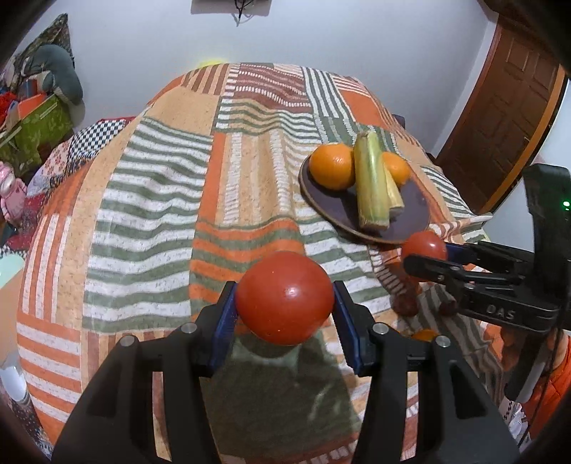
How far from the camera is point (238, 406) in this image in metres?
0.107

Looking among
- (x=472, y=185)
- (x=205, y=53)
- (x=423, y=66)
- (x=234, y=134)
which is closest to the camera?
(x=234, y=134)

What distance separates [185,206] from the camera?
22.4cm

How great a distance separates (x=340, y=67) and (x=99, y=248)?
150.5 cm

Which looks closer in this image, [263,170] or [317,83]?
[263,170]

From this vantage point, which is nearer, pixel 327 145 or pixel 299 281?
pixel 299 281

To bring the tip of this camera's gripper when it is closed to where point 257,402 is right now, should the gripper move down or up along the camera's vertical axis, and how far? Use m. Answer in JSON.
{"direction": "down", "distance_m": 0.081}

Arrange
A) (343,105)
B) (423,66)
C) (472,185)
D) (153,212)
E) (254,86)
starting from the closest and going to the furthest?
(153,212)
(254,86)
(343,105)
(423,66)
(472,185)

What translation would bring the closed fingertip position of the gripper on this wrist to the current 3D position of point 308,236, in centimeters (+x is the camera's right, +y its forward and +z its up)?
(2.4, 9.7, 2.8)

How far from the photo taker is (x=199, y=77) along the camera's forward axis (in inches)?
13.81

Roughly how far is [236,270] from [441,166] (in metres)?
2.405

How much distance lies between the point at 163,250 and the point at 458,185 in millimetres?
2347

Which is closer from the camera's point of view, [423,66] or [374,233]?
[374,233]

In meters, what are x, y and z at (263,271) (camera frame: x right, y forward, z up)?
(-0.010, 0.097, -0.019)

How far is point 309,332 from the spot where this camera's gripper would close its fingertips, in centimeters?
4.0

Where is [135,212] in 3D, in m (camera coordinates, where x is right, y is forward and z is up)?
(-0.161, 0.194, 0.019)

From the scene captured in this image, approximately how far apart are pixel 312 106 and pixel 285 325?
0.477 metres

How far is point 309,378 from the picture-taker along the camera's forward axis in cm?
13.4

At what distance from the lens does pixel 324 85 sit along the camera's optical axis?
0.509 metres

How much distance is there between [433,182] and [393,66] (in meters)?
1.371

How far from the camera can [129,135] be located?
221mm

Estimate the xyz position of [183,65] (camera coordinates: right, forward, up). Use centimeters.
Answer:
(-56.8, 85.7, 91.5)

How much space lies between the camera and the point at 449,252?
6.61 inches

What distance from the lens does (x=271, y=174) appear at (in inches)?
10.49

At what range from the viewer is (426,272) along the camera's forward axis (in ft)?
0.467

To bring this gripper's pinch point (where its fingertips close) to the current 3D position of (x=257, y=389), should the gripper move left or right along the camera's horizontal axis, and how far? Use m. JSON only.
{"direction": "left", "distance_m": 0.019}

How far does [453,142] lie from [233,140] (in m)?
2.273
